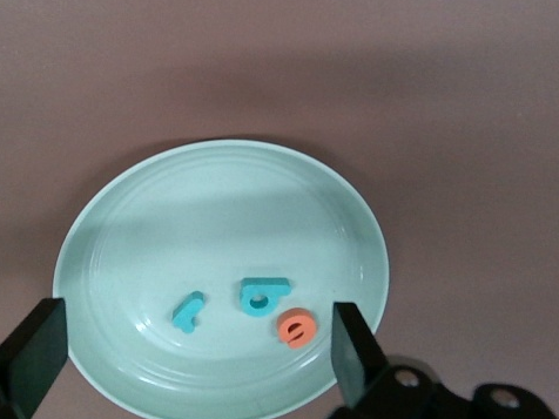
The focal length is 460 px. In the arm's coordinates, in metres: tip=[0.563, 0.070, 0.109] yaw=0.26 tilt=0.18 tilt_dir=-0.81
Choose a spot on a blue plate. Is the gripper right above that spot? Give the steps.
Blue plate: at (202, 217)
Where the gripper would land: (196, 196)
Offset right in the picture ≈ 0.003 m
Offset up in the picture ≈ -0.014 m
Picture right, in the arm's axes = (cos(yaw), sin(yaw)) = (cos(0.26), sin(0.26)) = (0.966, 0.257)
Picture up, in the arm's axes = (-sin(yaw), cos(yaw)) = (-0.257, 0.966)
Move = offset right * picture right + offset up * picture up = 0.003 * (0.966, 0.257) + (-0.014) * (-0.257, 0.966) = (0.006, -0.013) m
Goal = tip + move = (0.563, 0.070) + (0.006, -0.013) = (0.569, 0.057) m
Length of the move = sqrt(0.006^2 + (-0.013)^2) = 0.014 m
Lined up (within 0.02 m)? 0.014 < 0.02, so yes
